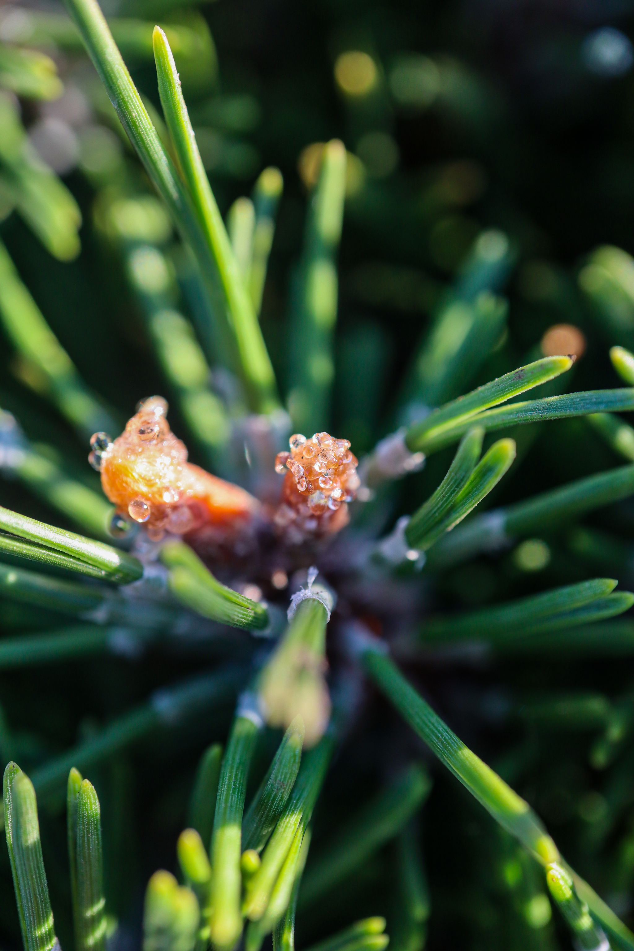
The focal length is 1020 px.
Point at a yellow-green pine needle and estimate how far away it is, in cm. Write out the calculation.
Position in the image: (216, 235)
Edge pixels: (156, 27), (270, 409)
Size in the image = √((270 − 156)² + (409 − 27)²) = 399 px
True size ≈ 2.7 cm
Depth = focal length × true size / size in the image = 1020 × 2.7 / 399 = 6.9 cm
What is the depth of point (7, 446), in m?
0.082
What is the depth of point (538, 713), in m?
0.083
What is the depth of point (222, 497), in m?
0.074
